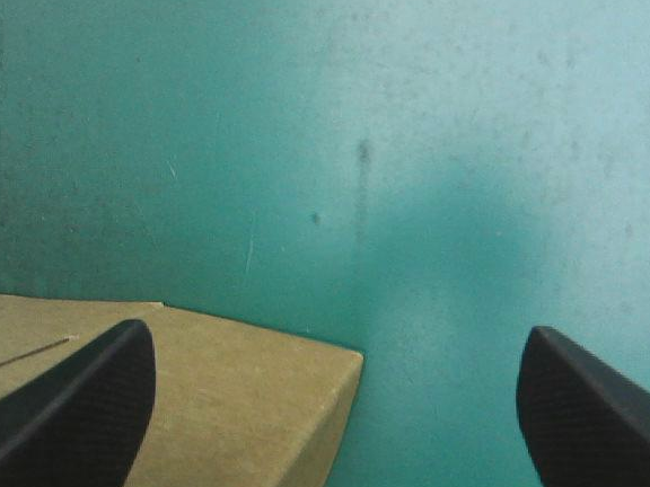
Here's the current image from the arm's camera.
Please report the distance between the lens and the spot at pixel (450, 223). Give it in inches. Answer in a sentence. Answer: The spot at pixel (450, 223) is at a depth of 9.5 in.
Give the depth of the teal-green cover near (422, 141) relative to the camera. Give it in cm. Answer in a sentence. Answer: The teal-green cover near (422, 141) lies at roughly 24.0 cm from the camera.
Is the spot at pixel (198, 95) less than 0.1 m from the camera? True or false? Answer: False
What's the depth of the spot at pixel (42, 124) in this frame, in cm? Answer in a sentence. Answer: The spot at pixel (42, 124) is at a depth of 28.5 cm.
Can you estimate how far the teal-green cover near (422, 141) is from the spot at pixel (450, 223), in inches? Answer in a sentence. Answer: Measured point to point, the spot at pixel (450, 223) and the teal-green cover near (422, 141) are 1.5 in apart.
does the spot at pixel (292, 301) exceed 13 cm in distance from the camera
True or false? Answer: True
